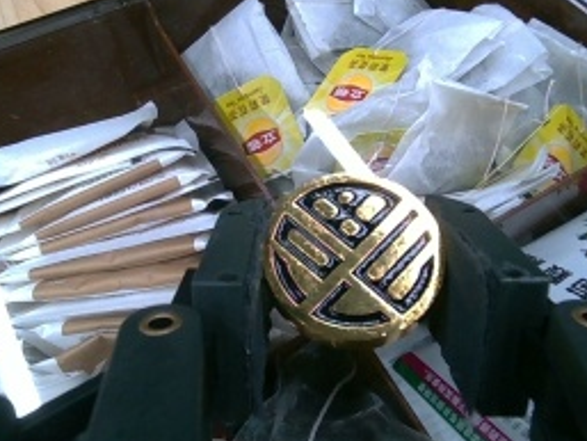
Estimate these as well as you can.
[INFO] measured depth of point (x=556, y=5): 6.5 inches
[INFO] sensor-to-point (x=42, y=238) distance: 5.6 inches
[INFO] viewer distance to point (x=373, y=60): 6.3 inches
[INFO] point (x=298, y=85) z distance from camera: 6.6 inches
